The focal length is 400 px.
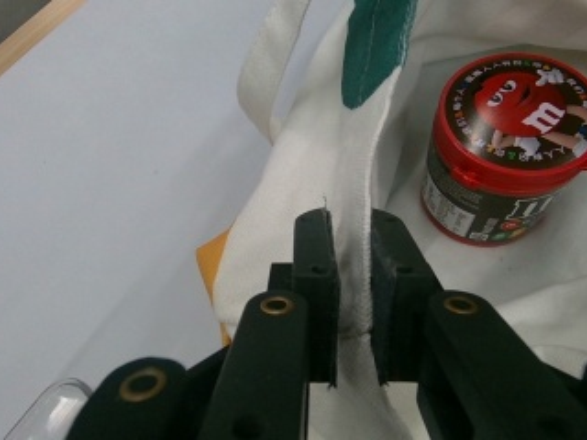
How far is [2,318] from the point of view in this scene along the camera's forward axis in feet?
0.802

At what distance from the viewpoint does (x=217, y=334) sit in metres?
0.214

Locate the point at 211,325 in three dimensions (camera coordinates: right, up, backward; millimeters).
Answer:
(-44, -57, -218)

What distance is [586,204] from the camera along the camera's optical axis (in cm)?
20.8

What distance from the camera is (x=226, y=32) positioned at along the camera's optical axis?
32.3cm

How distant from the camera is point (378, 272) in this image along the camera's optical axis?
0.087m

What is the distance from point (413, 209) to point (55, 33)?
1.169 ft

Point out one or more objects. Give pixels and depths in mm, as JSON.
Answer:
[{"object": "tub", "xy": [510, 145], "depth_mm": 150}]

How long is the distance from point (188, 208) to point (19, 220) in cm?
12.3

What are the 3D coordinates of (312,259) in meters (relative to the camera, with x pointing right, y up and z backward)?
(0.004, -0.009, -0.086)

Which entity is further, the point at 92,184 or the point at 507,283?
the point at 92,184

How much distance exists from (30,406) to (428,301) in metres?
0.236

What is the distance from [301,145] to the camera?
0.174m

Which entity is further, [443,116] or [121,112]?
[121,112]

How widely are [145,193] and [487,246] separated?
21.1 centimetres

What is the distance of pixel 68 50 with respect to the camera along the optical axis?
0.350 m

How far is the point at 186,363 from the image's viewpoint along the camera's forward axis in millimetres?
210

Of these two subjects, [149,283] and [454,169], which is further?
[149,283]
